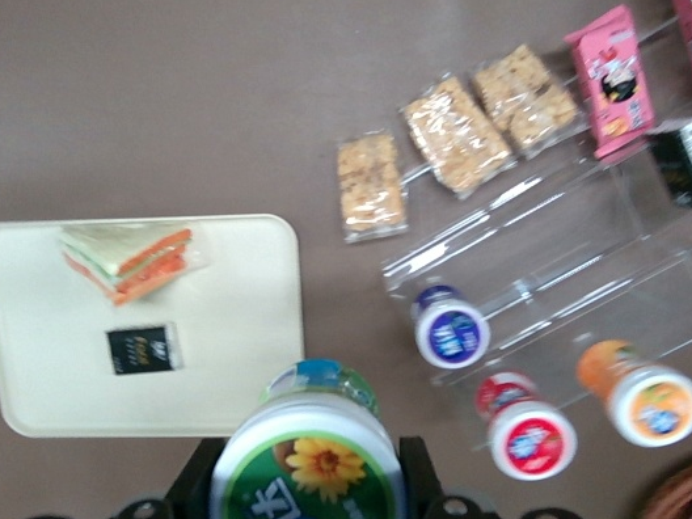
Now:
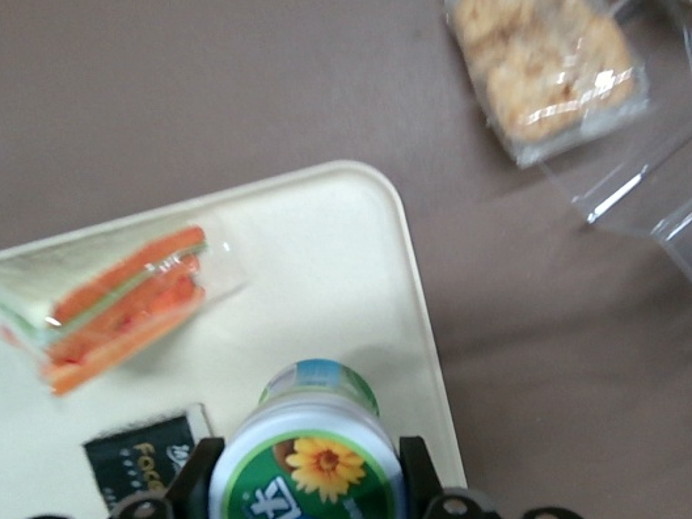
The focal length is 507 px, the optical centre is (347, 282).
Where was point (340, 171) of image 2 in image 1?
[268, 217]
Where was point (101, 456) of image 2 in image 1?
[115, 340]
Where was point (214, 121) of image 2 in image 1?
[208, 176]
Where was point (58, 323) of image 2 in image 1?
[120, 273]
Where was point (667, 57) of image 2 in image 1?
[439, 197]
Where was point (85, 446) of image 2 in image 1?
[107, 333]
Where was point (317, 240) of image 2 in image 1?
[251, 250]
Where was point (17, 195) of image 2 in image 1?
[90, 190]
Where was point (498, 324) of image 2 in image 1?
[336, 311]
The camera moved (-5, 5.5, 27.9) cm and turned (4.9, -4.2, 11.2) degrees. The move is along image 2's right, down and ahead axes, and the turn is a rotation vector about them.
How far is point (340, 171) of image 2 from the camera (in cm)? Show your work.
Same point in image 1: (268, 217)
Lens distortion: small
Without the rotation = (268, 217) rotated by (-4.9, 4.2, -11.2) degrees = (299, 274)
Disparity in y = 274 - 171 = 103 px
Pixels from centre = 274 - 282 = -8 px
Depth = (focal length × move down - pixels from centre × move ahead) / disparity = (507 × 5.5 - (-8) × 27.9) / 103 = (2788.5 - (-223.2)) / 103 = 3011.7 / 103 = 29.2 cm
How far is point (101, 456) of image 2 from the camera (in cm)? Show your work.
Same point in image 1: (115, 340)
Lens distortion: small
Without the rotation = (115, 340) rotated by (-4.9, 4.2, -11.2) degrees = (174, 422)
Disparity in x = 174 - 101 = 73 px
Pixels from centre = 174 - 347 = -173 px
Depth = (focal length × move right - pixels from centre × move ahead) / disparity = (507 × (-5) - (-173) × 27.9) / 73 = (-2535 - (-4826.7)) / 73 = 2291.7 / 73 = 31.4 cm
